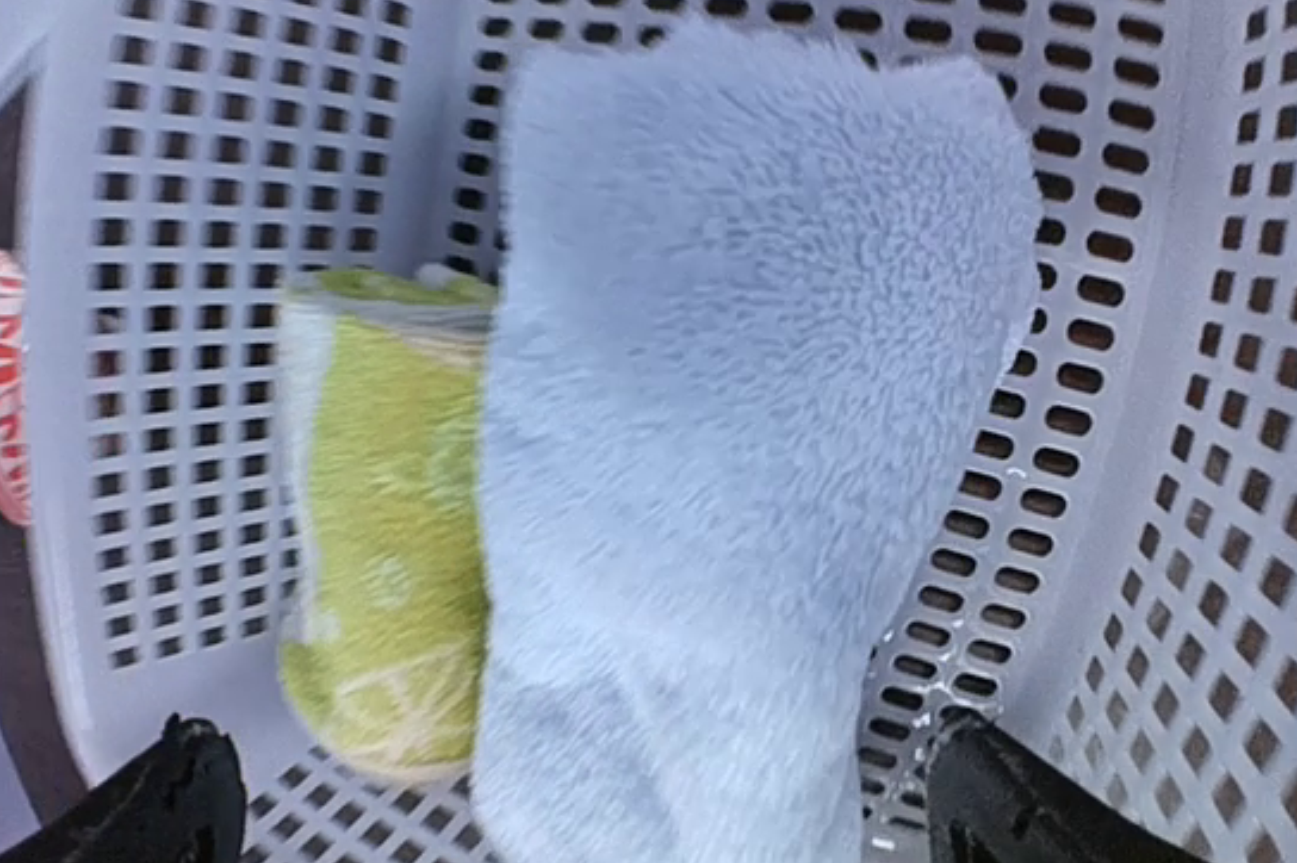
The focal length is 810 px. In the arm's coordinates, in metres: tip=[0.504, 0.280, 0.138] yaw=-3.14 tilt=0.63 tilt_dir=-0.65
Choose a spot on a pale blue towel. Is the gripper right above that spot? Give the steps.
Pale blue towel: at (747, 468)
Going straight down, the gripper lands at: (797, 553)
Gap right in the picture ≈ 0.008 m, ignoring height (the point only appears left of the landing spot because of the viewpoint)
Gap up in the picture ≈ 0.034 m
Picture right, in the arm's axes = (cos(yaw), sin(yaw)) = (cos(-3.14), sin(-3.14)) = (-1.000, -0.002)
Picture up, in the arm's axes = (-sin(yaw), cos(yaw)) = (0.002, -1.000)
Move = gap right · picture right + gap up · picture up = 0.008 · (-1.000, -0.002) + 0.034 · (0.002, -1.000) = (-0.008, -0.034) m
New position = tip + move = (0.504, 0.280) + (-0.008, -0.034) = (0.496, 0.246) m
Distance to move = √((-0.008)² + (-0.034)²) = 0.035 m
Lined up (within 0.02 m)? 0.035 ≥ 0.02, so no
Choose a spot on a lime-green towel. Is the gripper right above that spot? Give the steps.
Lime-green towel: at (377, 549)
Going straight down, the gripper lands at: (797, 553)
Gap right in the picture ≈ -0.077 m
Gap up in the picture ≈ 0.007 m
Picture right, in the arm's axes = (cos(yaw), sin(yaw)) = (cos(-3.14), sin(-3.14)) = (-1.000, -0.002)
Picture up, in the arm's axes = (-sin(yaw), cos(yaw)) = (0.002, -1.000)
Move = gap right · picture right + gap up · picture up = -0.077 · (-1.000, -0.002) + 0.007 · (0.002, -1.000) = (0.077, -0.007) m
New position = tip + move = (0.504, 0.280) + (0.077, -0.007) = (0.581, 0.273) m
Distance to move = √(0.077² + (-0.007)²) = 0.077 m
Lined up (within 0.02 m)? 0.077 ≥ 0.02, so no
